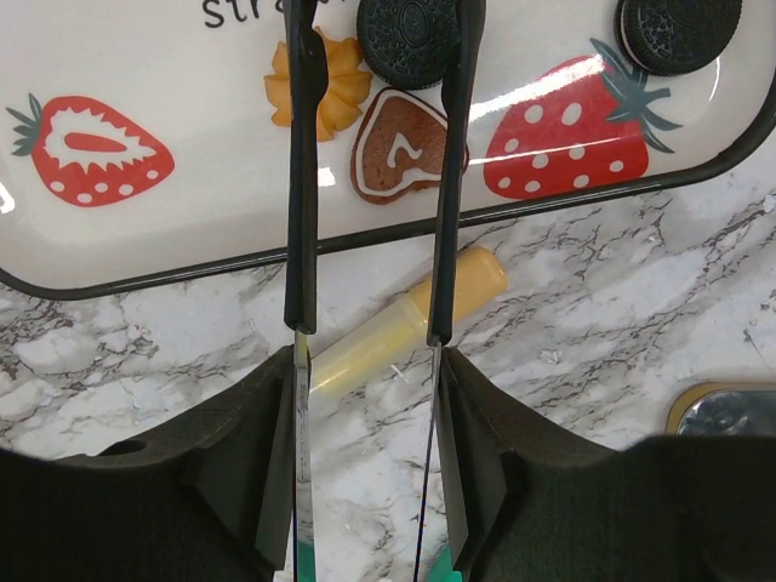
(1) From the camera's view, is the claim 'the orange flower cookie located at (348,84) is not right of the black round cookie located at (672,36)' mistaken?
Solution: no
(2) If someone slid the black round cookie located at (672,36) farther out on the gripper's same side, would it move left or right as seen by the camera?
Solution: right
